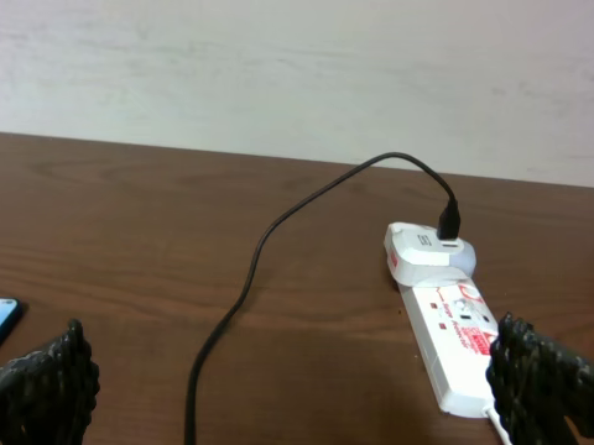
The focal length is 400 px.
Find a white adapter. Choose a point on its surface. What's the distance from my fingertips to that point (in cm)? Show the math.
Where the fingertips would meet: pixel (284, 368), depth ~ 9.5 cm
White adapter: pixel (431, 263), depth ~ 32.7 cm
Forward = object depth - fingertip depth = 32.7 - 9.5 = 23.2 cm
Right of the fingertips ~ 11.9 cm
Down from the fingertips ~ 0.0 cm
Total distance = sqrt(forward**2 + right**2 + down**2) = sqrt(23.2**2 + 11.9**2 + 0.0**2) = 26.1 cm
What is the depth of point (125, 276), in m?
0.357
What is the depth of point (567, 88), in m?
0.558
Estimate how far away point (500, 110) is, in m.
0.578
